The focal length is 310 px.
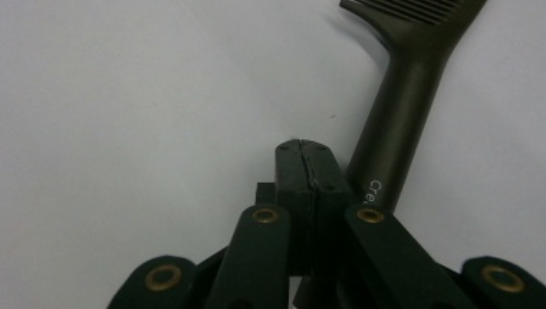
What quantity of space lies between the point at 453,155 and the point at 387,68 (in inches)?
1.62

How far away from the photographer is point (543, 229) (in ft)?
0.363

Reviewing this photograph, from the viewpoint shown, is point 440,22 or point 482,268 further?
point 440,22

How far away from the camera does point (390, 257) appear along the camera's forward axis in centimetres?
5.6

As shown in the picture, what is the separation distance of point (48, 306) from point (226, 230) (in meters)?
0.066

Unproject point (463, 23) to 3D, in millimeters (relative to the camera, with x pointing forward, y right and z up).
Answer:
(117, 72, 50)

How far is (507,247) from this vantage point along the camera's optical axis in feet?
0.360

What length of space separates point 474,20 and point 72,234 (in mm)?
175

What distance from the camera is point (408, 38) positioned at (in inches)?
4.38

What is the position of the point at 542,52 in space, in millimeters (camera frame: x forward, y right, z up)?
(122, 107, 40)

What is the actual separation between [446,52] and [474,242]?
0.225 ft

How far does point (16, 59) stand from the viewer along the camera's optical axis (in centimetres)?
12.2

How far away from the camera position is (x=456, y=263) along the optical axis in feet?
0.357

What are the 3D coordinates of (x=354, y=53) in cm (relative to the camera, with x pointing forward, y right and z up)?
(12.2, 3.2, 4.0)

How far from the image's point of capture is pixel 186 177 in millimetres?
114

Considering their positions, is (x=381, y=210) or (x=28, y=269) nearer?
(x=381, y=210)

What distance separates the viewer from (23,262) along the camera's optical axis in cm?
11.0

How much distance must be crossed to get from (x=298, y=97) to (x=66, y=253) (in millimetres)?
101

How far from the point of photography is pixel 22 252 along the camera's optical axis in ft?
0.362

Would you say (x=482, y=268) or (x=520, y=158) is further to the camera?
(x=520, y=158)

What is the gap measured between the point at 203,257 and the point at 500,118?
0.122 m
